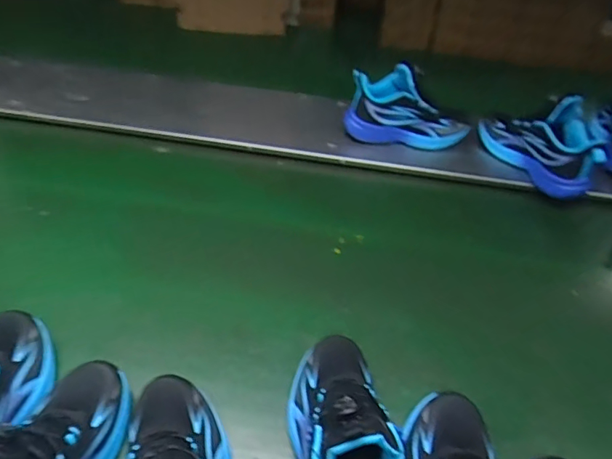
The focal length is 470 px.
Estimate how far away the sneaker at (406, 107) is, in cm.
91.2
